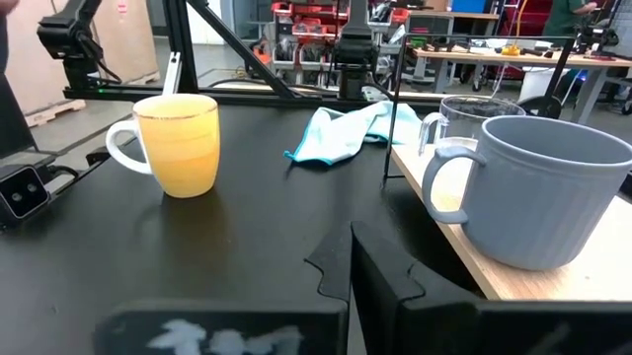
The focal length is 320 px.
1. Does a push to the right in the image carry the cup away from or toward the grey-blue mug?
toward
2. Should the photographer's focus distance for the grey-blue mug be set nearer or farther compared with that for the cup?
nearer
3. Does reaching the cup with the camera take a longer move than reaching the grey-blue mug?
yes
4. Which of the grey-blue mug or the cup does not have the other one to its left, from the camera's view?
the cup
